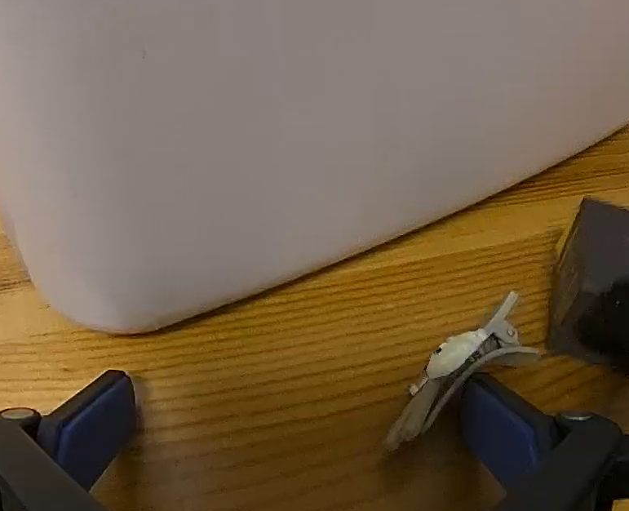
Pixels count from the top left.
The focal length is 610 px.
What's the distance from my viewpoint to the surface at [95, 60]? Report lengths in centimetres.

9.6 centimetres

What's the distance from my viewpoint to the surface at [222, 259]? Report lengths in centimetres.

15.6 centimetres

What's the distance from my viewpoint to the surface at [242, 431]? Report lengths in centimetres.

15.8 centimetres

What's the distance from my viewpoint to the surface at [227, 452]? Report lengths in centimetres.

15.3 centimetres

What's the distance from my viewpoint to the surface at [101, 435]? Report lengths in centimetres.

12.2 centimetres

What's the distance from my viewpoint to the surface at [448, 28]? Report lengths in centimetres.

13.1 centimetres

